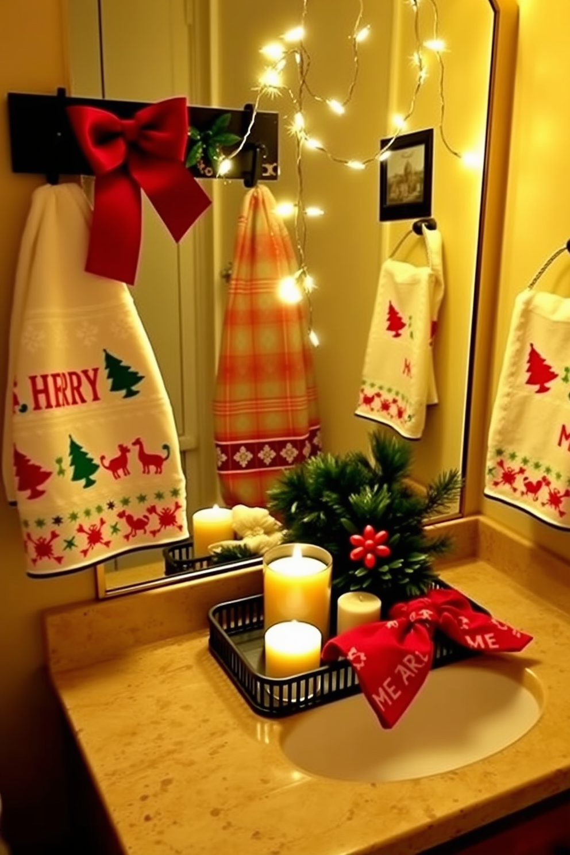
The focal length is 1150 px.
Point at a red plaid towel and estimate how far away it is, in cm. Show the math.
Position in the image: (262, 364)
Edges: (262, 505), (265, 187)
Apparent span = √((265 - 262)² + (505 - 187)²) = 318 px
True span ≈ 39.3 cm
Depth = focal length · true span / apparent span = 1150 · 39.3 / 318 = 142.1 cm
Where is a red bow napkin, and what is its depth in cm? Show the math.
Position in the image: (413, 646)
Edges: (324, 660), (493, 617)
Apparent span = √((493 - 324)² + (660 - 617)²) = 174 px
True span ≈ 18.7 cm
Depth = focal length · true span / apparent span = 1150 · 18.7 / 174 = 123.6 cm
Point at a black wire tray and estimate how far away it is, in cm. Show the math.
Position in the image: (300, 688)
Edges: (210, 651), (474, 654)
Apparent span = √((474 - 210)² + (654 - 651)²) = 264 px
True span ≈ 28.4 cm
Depth = focal length · true span / apparent span = 1150 · 28.4 / 264 = 123.7 cm
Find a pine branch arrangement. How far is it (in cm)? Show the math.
Position in the image: (366, 516)
Edges: (285, 472), (436, 554)
Apparent span = √((436 - 285)² + (554 - 472)²) = 172 px
True span ≈ 20.0 cm
Depth = focal length · true span / apparent span = 1150 · 20.0 / 172 = 133.7 cm
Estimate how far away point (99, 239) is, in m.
1.15
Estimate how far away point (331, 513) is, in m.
1.32
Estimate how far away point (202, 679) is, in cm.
125.1
